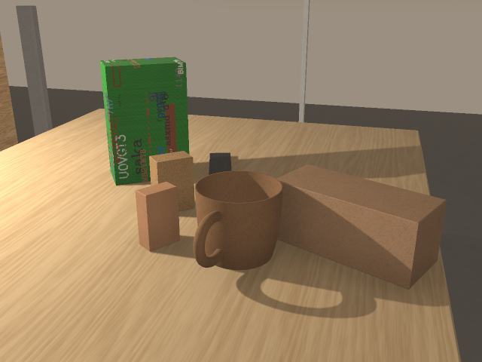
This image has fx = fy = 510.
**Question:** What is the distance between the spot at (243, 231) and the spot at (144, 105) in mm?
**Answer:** 278mm

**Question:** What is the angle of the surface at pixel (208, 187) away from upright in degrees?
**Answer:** 1 deg

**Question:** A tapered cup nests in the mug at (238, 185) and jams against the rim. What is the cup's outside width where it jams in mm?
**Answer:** 82mm

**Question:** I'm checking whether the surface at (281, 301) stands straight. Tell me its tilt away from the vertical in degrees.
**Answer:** 90 deg

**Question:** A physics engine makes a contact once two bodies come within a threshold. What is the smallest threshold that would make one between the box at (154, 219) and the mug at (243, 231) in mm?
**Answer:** 25mm

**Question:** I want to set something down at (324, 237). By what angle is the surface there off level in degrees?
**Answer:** 90 deg

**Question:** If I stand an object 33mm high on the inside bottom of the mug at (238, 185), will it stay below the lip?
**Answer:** Yes

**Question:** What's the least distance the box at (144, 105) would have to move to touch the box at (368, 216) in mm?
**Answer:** 199mm

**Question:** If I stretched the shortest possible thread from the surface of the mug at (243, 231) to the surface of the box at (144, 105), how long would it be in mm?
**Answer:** 186mm

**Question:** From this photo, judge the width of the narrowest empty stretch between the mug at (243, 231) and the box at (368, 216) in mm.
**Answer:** 6mm

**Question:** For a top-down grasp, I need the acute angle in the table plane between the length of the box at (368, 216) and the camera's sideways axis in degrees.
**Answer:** 41 deg

